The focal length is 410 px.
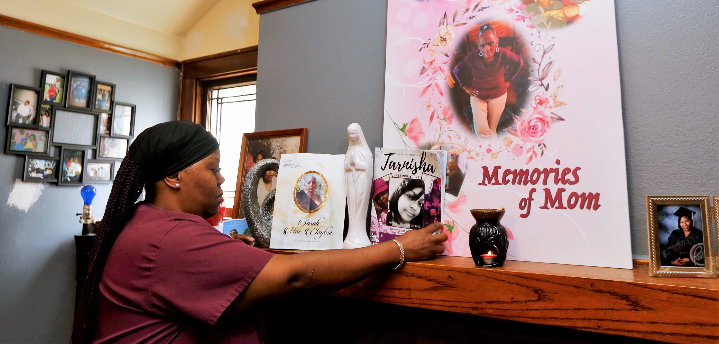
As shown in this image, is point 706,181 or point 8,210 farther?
point 8,210

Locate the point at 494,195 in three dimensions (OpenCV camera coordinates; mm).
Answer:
(383, 66, 1153)

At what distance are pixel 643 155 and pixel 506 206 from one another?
0.36 m

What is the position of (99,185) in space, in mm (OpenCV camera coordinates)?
(-1718, 86, 2686)

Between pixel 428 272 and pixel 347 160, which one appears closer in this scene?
pixel 428 272

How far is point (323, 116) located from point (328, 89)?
3.9 inches

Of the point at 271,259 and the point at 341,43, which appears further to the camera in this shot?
the point at 341,43

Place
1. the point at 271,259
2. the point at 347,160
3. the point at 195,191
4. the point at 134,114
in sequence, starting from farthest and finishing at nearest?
the point at 134,114 > the point at 347,160 > the point at 195,191 > the point at 271,259

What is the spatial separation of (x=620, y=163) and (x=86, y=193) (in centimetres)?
274

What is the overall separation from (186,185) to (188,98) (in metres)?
2.05

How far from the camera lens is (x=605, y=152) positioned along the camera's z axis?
3.43 ft

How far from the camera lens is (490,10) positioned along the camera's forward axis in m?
1.22

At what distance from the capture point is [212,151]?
1.08m

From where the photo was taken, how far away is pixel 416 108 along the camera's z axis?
1.30m

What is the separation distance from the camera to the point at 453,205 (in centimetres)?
120

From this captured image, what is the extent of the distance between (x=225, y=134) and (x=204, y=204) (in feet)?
5.67

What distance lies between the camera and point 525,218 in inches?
43.5

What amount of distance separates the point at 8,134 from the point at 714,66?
124 inches

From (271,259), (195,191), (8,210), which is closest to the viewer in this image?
(271,259)

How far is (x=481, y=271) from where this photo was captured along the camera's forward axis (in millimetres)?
949

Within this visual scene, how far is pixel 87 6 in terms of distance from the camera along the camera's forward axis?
257cm

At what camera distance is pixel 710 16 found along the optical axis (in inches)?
39.4

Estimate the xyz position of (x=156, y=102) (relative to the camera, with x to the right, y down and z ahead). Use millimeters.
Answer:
(-1434, -490, 2873)
